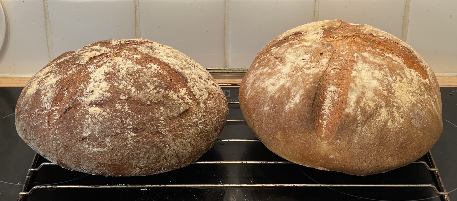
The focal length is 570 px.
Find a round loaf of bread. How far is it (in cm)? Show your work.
Position in the image: (121, 108)
Endpoints: (17, 110), (227, 106)
Size in the image = sqrt((227 - 17)^2 + (110 - 106)^2) = 210 px
Physical size: about 24.0 cm
Distance from the camera = focal length * physical size / size in the image = 570 * 24.0 / 210 = 65.1 cm
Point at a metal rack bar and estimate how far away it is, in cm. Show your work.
Position in the image: (240, 186)
Endpoints: (19, 193), (444, 193)
Size in the image = 444 - 19 = 425 px
Physical size: about 47.8 cm
Distance from the camera = focal length * physical size / size in the image = 570 * 47.8 / 425 = 64.1 cm
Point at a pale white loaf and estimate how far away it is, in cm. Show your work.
Position in the image: (342, 98)
Endpoints: (242, 83), (439, 114)
Size in the image = sqrt((439 - 242)^2 + (114 - 83)^2) = 199 px
Physical size: about 22.9 cm
Distance from the camera = focal length * physical size / size in the image = 570 * 22.9 / 199 = 65.6 cm
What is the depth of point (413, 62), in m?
0.685
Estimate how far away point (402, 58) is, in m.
0.681
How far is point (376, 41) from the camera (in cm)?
69.4
